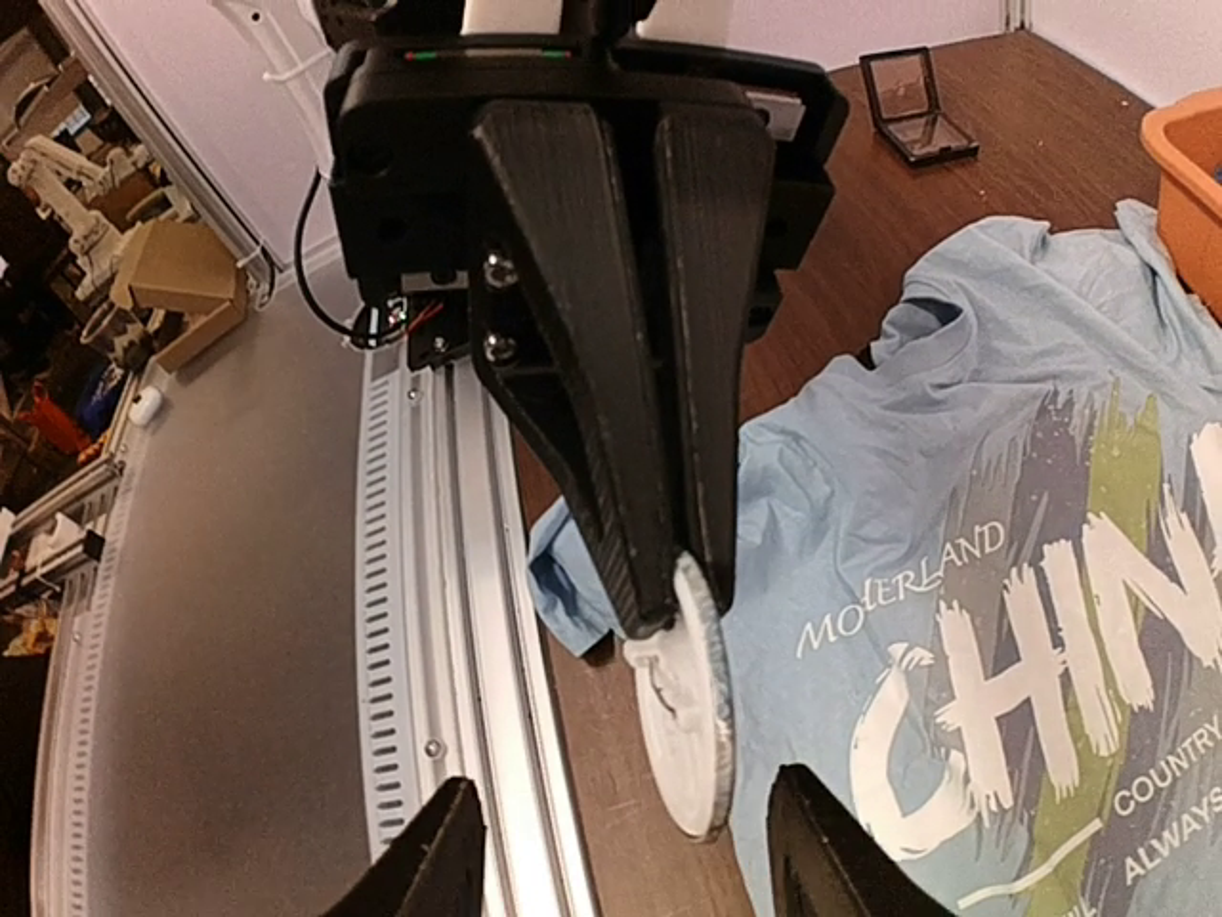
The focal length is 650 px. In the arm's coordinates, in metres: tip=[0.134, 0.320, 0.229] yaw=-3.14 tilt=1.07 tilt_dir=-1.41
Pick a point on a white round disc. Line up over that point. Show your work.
White round disc: pixel (680, 663)
Where the gripper would land: (765, 837)
Error right in the image ~ 0.014 m, ignoring height (the point only appears left of the landing spot because of the viewpoint)
Error up in the image ~ 0.015 m
Image right, in the arm's axes = (cos(yaw), sin(yaw)) = (cos(-3.14), sin(-3.14)) = (-1.000, -0.002)
Image up, in the arm's axes = (-sin(yaw), cos(yaw)) = (0.002, -1.000)
Move = error right * image right + error up * image up = 0.014 * (-1.000, -0.002) + 0.015 * (0.002, -1.000) = (-0.014, -0.015) m
Target = tip + move = (0.134, 0.320) + (-0.014, -0.015) = (0.120, 0.305) m
Length of the move = sqrt((-0.014)**2 + (-0.015)**2) = 0.021 m
Lined up to begin with (within 0.02 m)? 0.021 >= 0.02, so no
